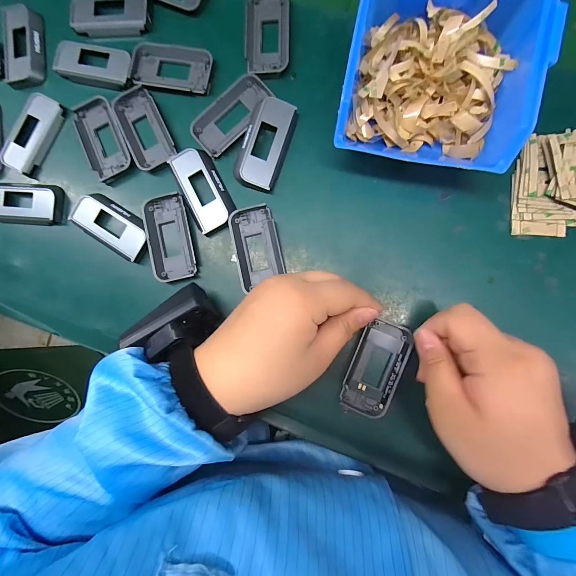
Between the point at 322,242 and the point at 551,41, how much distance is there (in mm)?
189

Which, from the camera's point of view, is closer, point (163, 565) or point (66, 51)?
point (163, 565)

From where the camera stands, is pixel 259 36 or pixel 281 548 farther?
pixel 259 36

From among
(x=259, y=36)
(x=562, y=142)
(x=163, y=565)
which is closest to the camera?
(x=163, y=565)

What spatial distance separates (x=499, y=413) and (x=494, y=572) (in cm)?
8.9

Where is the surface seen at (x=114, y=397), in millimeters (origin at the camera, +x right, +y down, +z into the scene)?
(-113, 71, 197)

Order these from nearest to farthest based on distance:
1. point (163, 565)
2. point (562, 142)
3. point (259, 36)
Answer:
point (163, 565), point (562, 142), point (259, 36)

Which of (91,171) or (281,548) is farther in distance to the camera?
(91,171)

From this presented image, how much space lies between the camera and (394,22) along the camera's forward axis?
242 millimetres

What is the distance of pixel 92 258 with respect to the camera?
0.897ft

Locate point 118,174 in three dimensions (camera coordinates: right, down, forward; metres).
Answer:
(-0.154, -0.103, 0.275)

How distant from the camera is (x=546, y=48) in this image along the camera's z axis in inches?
7.35

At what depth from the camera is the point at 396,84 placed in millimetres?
231

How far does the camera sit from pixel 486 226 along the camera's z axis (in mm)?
246

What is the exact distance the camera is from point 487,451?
0.590ft

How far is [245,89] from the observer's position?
0.873 ft

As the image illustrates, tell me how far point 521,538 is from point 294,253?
24.3cm

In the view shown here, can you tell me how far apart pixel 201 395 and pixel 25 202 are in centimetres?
25.3

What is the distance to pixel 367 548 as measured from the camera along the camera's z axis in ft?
0.538

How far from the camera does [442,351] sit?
21.2cm

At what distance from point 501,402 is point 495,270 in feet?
0.370

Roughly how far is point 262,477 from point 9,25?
446mm

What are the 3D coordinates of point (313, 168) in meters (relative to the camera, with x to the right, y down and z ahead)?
(0.022, -0.101, 0.256)
